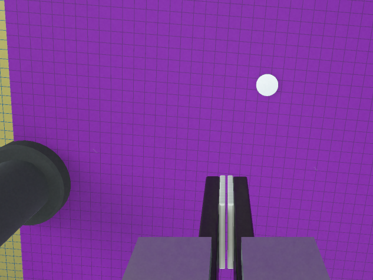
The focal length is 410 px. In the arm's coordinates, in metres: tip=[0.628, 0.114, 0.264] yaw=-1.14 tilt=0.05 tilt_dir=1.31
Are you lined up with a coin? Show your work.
Coin: at (267, 85)
Going straight down, the gripper lands at: (238, 80)
Gap right in the picture ≈ 0.029 m
Gap up in the picture ≈ -0.004 m
Picture right, in the arm's axes = (cos(yaw), sin(yaw)) = (cos(-1.14), sin(-1.14)) = (0.418, -0.909)
Picture up, in the arm's axes = (-sin(yaw), cos(yaw)) = (0.909, 0.418)
Move = gap right * picture right + gap up * picture up = 0.029 * (0.418, -0.909) + (-0.004) * (0.909, 0.418) = (0.008, -0.028) m
Target = tip + move = (0.628, 0.114) + (0.008, -0.028) = (0.636, 0.086) m
Distance to move = sqrt(0.008^2 + (-0.028)^2) = 0.029 m
Lined up (within 0.02 m)? 0.029 >= 0.02, so no
